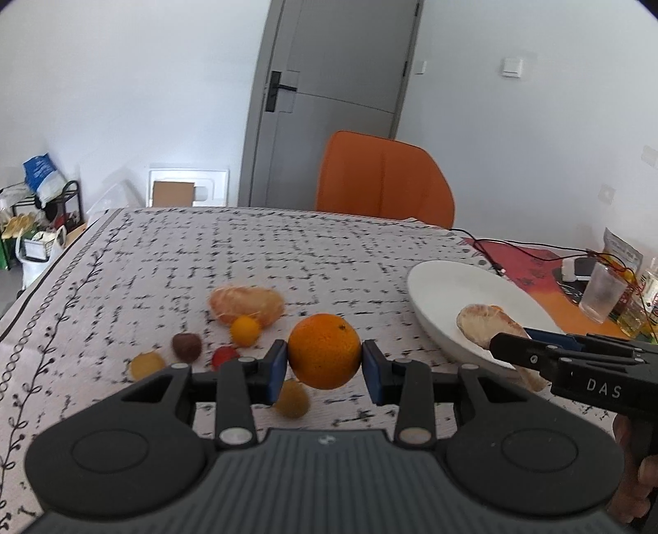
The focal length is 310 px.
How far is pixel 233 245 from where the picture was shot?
395 millimetres

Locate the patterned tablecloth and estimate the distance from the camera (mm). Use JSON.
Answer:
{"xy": [165, 263], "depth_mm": 323}

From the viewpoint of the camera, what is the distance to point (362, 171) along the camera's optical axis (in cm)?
81.1

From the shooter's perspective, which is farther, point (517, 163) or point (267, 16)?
point (267, 16)

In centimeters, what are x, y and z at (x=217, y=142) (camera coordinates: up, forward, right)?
(72.0, 148.6, -59.6)

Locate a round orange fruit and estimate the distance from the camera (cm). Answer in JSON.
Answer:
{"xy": [324, 351], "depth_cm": 13.6}

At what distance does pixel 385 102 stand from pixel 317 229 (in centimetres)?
151.9

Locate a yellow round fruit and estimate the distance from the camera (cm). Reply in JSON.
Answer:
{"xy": [146, 364], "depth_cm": 17.9}

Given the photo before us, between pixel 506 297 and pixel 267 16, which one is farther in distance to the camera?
pixel 267 16

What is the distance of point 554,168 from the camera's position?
2.513ft

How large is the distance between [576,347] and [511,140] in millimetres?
1090

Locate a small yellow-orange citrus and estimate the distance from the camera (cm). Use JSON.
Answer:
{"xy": [245, 331], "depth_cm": 23.8}

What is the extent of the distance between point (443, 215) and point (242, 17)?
1446mm

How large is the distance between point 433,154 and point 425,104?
0.318m

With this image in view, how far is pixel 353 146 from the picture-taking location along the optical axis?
0.788 meters

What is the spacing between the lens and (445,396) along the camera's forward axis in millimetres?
93

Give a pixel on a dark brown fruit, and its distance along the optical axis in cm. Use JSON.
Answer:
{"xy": [187, 346], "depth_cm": 21.0}

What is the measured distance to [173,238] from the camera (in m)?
0.379

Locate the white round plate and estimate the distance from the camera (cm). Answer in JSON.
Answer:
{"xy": [444, 288], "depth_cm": 36.4}

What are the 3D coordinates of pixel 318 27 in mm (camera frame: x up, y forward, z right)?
(1350, 1266, -44)

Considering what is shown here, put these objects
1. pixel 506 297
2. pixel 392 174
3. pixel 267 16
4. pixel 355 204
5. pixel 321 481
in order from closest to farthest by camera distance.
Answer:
pixel 321 481 < pixel 506 297 < pixel 355 204 < pixel 392 174 < pixel 267 16

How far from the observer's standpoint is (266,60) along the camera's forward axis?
51.44 inches

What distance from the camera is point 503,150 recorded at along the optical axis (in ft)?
3.198
